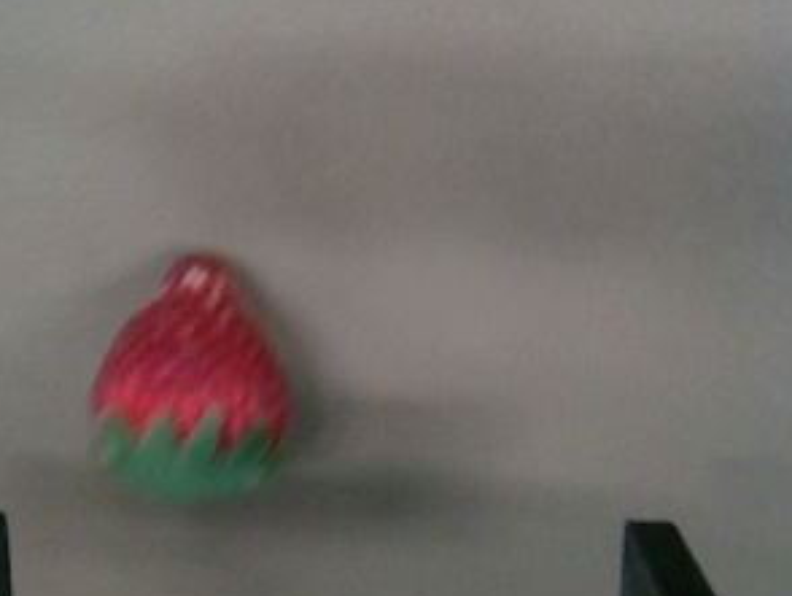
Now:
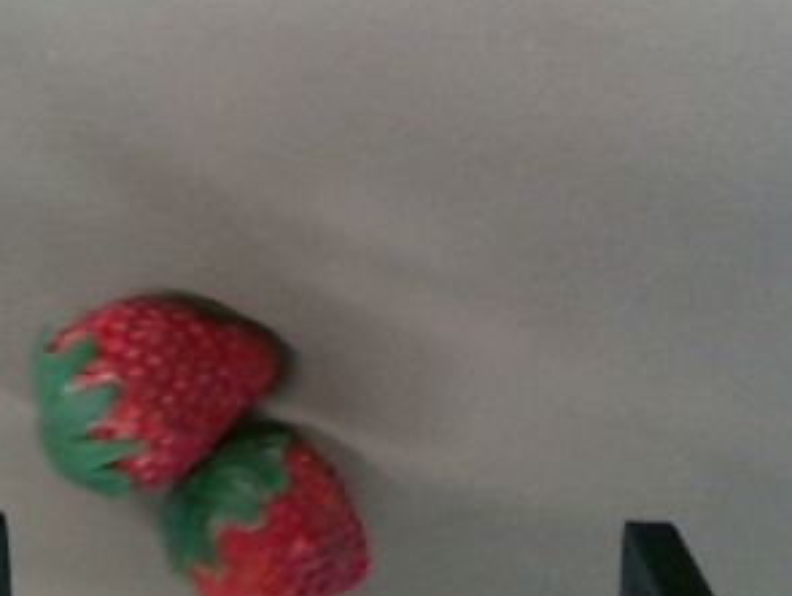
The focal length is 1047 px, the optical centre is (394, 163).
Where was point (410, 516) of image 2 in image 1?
out of view
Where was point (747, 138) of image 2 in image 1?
[81, 225]
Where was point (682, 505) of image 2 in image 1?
out of view
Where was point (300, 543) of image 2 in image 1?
out of view
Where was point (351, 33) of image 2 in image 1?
out of view
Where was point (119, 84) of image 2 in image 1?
out of view
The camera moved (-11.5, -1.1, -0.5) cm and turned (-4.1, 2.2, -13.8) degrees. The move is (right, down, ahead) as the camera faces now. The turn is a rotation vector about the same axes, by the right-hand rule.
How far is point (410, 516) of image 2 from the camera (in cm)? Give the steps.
Same point in image 1: out of view, so can't triangulate
Depth ≈ 19.3 cm
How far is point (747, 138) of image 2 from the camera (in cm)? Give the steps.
Same point in image 1: (81, 225)
Lens distortion: small
Without the rotation = (81, 225) rotated by (4.1, -2.2, 13.8) degrees = (40, 69)
Parallax in x = 40 - 747 = -707 px
Pixels from centre = 40 - 394 = -354 px
Depth = (focal length * move right - pixels from centre * move ahead) / parallax = (1047 * (-11.5) - (-354) * (-0.5)) / (-707) = (-12040.5 - 177) / (-707) = -12217.5 / (-707) = 17.3 cm
